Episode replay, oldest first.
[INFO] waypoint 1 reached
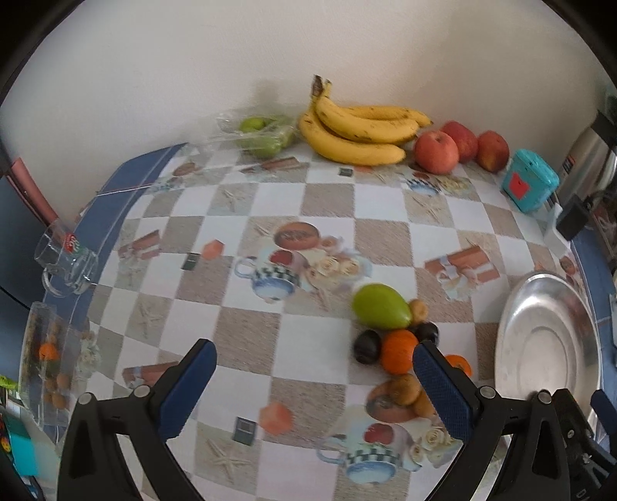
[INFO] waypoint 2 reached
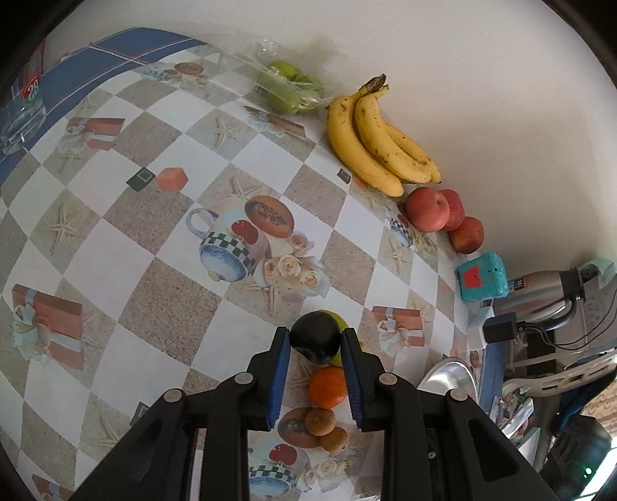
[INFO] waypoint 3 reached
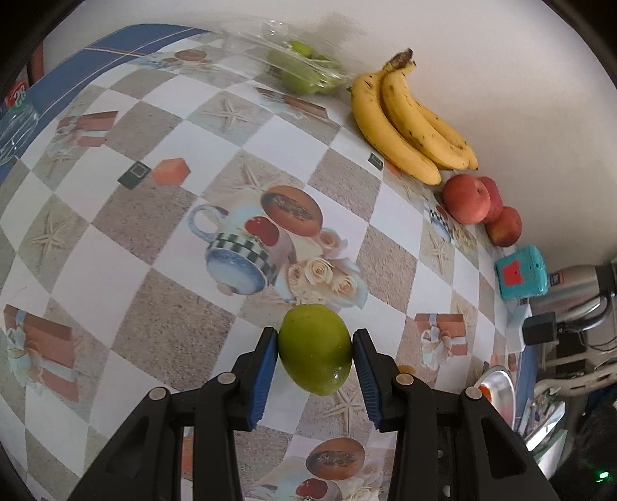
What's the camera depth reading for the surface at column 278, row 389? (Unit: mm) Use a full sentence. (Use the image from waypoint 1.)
The depth at the surface at column 278, row 389 is 189 mm.
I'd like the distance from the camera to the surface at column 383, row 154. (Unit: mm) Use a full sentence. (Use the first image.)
The photo places the surface at column 383, row 154 at a depth of 305 mm.
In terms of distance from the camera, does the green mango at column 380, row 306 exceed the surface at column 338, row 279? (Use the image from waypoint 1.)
no
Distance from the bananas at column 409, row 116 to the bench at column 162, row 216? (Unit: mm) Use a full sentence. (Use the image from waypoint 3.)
distance from the bench at column 162, row 216 to the bananas at column 409, row 116 is roughly 269 mm
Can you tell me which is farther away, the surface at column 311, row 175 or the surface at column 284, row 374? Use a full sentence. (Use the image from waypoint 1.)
Between the surface at column 284, row 374 and the surface at column 311, row 175, the one that lies farther from the camera is the surface at column 311, row 175.
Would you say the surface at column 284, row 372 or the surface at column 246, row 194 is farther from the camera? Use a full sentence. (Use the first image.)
Of the surface at column 284, row 372 and the surface at column 246, row 194, the one farther from the camera is the surface at column 246, row 194.
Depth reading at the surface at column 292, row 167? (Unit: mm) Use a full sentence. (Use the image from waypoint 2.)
Seen from the camera, the surface at column 292, row 167 lies at a depth of 253 mm.
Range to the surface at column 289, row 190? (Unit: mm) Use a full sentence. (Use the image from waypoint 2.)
The surface at column 289, row 190 appears at a camera distance of 243 mm.
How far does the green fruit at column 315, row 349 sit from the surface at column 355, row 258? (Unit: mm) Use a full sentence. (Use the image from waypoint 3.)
The 3D distance between the surface at column 355, row 258 and the green fruit at column 315, row 349 comes to 106 mm.
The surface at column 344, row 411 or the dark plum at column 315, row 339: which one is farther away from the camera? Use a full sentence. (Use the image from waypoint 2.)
When the surface at column 344, row 411 and the dark plum at column 315, row 339 are compared by camera distance, the farther is the surface at column 344, row 411.
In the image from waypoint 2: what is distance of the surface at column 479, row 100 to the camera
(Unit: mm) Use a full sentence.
The range from the camera to the surface at column 479, row 100 is 247 mm.
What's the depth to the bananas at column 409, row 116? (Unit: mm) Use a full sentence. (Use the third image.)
Measured from the camera, the bananas at column 409, row 116 is 214 mm away.
